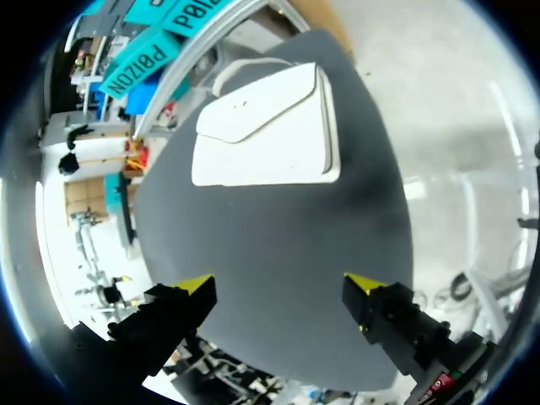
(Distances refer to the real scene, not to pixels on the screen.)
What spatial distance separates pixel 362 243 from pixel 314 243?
63mm

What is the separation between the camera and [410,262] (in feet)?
0.52

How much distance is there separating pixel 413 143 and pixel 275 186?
189mm

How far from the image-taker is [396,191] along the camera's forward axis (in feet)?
0.53

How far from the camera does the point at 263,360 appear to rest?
0.34m

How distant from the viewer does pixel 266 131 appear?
169 mm

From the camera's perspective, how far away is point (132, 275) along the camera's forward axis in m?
2.08

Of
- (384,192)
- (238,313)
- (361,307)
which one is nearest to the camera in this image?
(361,307)

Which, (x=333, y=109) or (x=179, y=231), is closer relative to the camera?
(x=333, y=109)

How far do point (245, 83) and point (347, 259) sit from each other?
31.5 centimetres

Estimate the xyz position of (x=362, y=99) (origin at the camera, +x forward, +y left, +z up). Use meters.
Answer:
(0.164, -0.097, 0.128)

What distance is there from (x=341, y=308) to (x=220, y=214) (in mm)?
258

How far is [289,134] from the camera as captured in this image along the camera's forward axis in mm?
156

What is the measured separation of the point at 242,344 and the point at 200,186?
1.349 ft

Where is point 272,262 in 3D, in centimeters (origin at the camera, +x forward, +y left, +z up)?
(26.8, 0.9, -8.2)

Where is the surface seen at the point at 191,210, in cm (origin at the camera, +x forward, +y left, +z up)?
(37.9, 20.0, -0.2)

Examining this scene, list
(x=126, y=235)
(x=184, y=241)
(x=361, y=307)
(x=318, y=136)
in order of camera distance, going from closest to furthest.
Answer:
(x=361, y=307), (x=318, y=136), (x=184, y=241), (x=126, y=235)

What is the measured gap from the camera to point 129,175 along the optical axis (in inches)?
95.41

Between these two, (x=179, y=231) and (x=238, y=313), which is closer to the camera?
(x=238, y=313)

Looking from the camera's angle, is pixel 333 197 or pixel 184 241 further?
pixel 184 241

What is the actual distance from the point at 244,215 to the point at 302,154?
0.17 m

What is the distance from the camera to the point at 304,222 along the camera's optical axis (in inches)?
9.05

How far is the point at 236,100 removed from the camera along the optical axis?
0.19m
